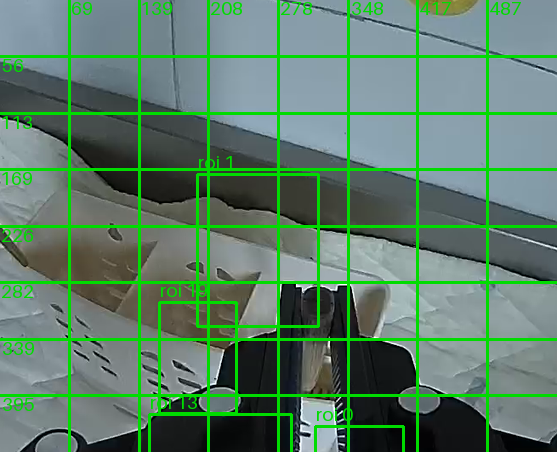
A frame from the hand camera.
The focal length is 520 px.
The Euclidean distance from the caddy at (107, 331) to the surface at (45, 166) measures 25.7cm.
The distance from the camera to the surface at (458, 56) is 28.4cm.
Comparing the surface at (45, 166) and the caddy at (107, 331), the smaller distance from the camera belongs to the caddy at (107, 331).
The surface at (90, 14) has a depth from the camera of 36.6cm.
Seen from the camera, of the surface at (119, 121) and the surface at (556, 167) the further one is the surface at (119, 121).
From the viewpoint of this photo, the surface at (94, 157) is 43.5cm away.
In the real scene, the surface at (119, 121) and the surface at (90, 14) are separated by 9.0cm, point to point.
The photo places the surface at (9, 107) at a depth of 44.4cm.
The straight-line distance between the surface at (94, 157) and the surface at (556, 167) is 36.7cm.
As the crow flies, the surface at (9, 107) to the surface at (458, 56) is 39.8cm.
